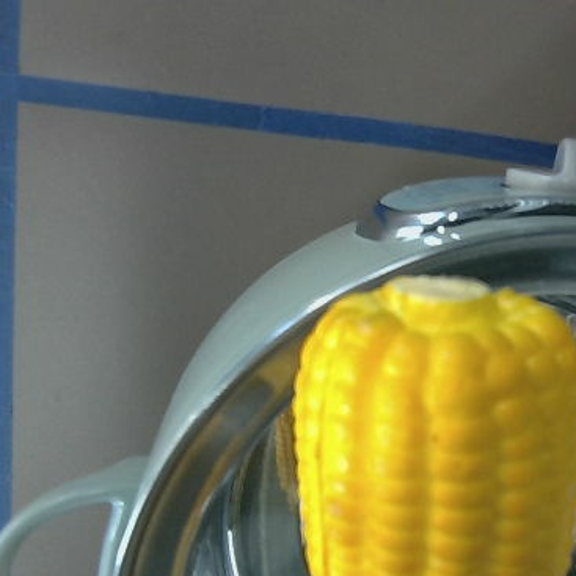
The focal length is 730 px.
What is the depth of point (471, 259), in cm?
18.3
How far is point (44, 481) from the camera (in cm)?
31.6
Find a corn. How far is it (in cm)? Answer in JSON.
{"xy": [443, 385], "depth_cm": 10.4}
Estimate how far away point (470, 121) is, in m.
0.300
